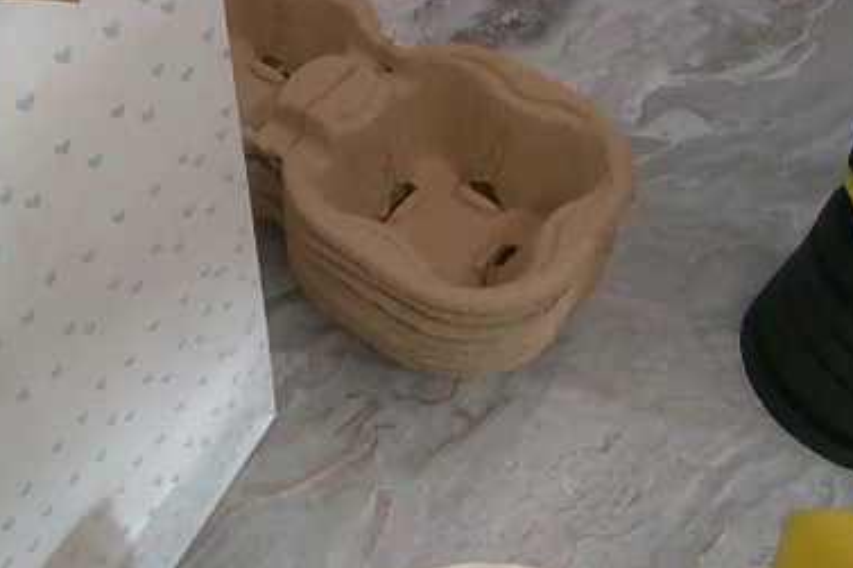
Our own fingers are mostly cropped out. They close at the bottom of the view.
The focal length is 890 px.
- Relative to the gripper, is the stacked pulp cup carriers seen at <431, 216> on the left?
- No
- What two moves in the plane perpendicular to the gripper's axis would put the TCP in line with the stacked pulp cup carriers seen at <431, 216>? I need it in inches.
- 1.5 inches right and 2.7 inches down
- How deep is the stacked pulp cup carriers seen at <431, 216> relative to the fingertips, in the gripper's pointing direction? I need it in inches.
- 9.4 inches
